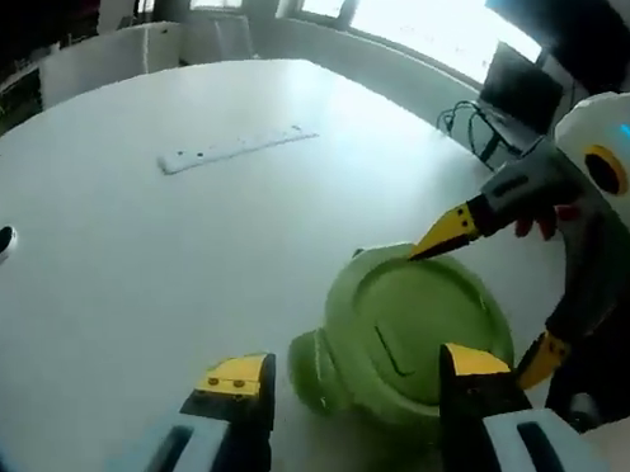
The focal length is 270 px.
Query: How much further from the camera does the spot at pixel <507, 64> appear to be than the spot at pixel <170, 118>? No need to be exact.
Result: The gap is 10 cm.
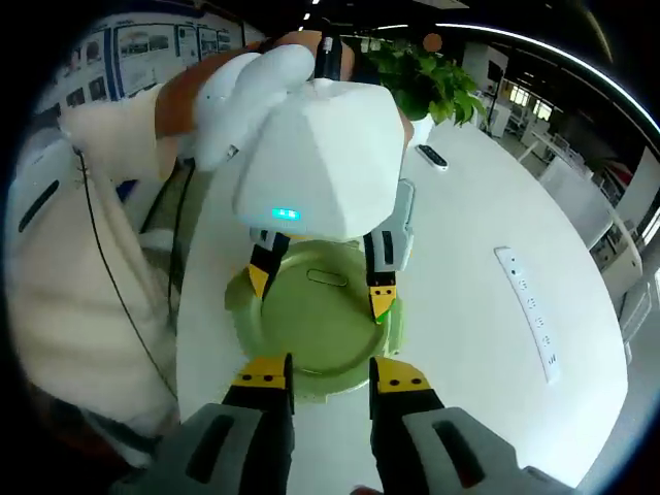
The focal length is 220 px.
Query: How much further from the camera does the spot at pixel <197, 352> appear to be than the spot at pixel <323, 350>? No need to be exact.
Result: The gap is 4 cm.
